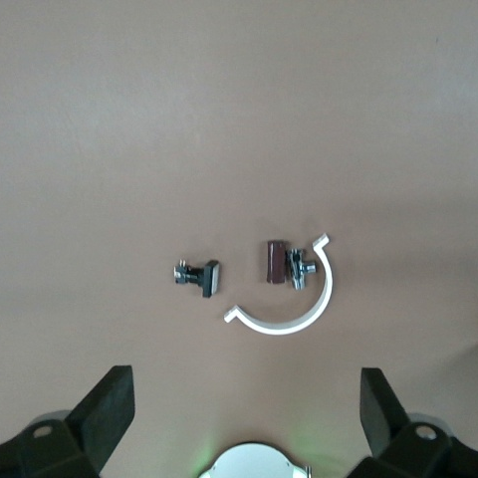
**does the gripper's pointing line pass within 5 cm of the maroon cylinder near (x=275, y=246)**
Yes.

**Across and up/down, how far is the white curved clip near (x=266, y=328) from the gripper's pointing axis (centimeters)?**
right by 0.3; down by 10.5

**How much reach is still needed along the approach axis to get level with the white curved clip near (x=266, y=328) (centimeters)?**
41.9

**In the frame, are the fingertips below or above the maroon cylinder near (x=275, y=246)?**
Below.

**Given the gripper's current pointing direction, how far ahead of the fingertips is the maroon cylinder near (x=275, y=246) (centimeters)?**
39.8

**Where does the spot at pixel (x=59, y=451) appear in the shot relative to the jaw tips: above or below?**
Below.

